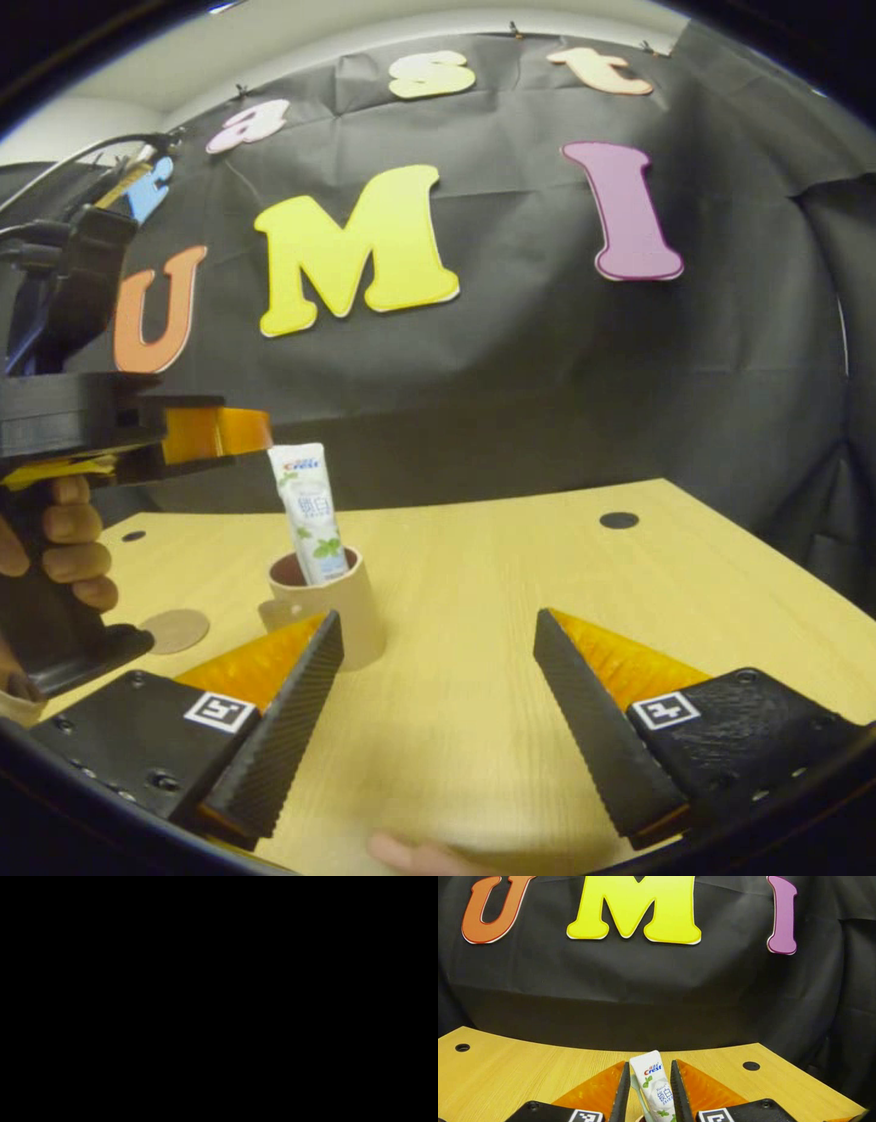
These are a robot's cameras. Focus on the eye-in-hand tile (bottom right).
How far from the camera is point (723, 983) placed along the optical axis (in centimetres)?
48.1

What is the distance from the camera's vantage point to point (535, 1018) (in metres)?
0.427

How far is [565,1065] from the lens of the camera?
0.394 metres

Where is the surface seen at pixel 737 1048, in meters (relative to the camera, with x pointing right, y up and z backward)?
(0.260, -0.187, -0.556)

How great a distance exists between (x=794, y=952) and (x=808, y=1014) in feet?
0.803

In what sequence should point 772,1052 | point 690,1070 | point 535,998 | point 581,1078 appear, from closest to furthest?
point 690,1070 → point 581,1078 → point 535,998 → point 772,1052

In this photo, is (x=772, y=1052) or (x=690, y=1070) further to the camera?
(x=772, y=1052)

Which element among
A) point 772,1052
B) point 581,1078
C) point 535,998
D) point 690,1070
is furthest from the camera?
point 772,1052

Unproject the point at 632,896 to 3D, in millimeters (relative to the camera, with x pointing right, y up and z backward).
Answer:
(-58, 285, -396)

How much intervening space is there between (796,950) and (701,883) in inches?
14.85

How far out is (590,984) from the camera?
1.402 ft

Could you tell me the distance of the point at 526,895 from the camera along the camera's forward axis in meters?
0.348

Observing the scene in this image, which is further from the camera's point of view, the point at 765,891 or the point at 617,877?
the point at 765,891

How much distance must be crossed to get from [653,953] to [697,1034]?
0.919ft

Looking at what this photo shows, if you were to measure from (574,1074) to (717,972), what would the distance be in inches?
17.63

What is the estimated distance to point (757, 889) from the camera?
0.432 metres

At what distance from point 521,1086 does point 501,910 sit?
1.699ft

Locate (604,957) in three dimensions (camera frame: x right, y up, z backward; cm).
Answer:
(-12.2, 10.8, -42.1)

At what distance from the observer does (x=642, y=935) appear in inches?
16.73

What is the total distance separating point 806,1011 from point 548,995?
782 mm

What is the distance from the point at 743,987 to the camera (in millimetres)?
492

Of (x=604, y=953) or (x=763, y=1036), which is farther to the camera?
(x=763, y=1036)

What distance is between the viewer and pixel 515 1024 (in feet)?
1.388
